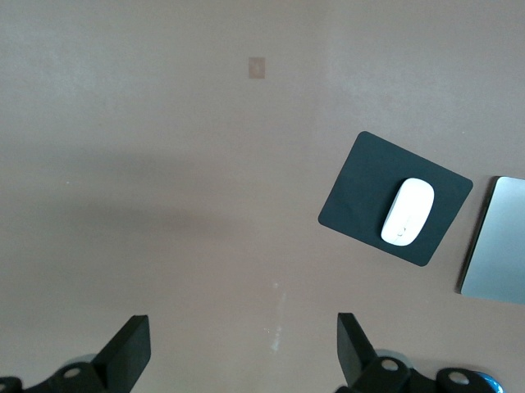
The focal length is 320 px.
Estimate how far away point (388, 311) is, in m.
0.558
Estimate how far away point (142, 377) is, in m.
0.590
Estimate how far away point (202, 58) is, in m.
0.462
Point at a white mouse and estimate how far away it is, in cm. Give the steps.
Position in the image: (408, 212)
Edge pixels: (394, 244), (423, 181)
Span in the image = sqrt((423 - 394)**2 + (244 - 181)**2) = 69 px
True span ~ 10.8 cm
Depth = focal length * true span / span in the image = 320 * 10.8 / 69 = 50.1 cm
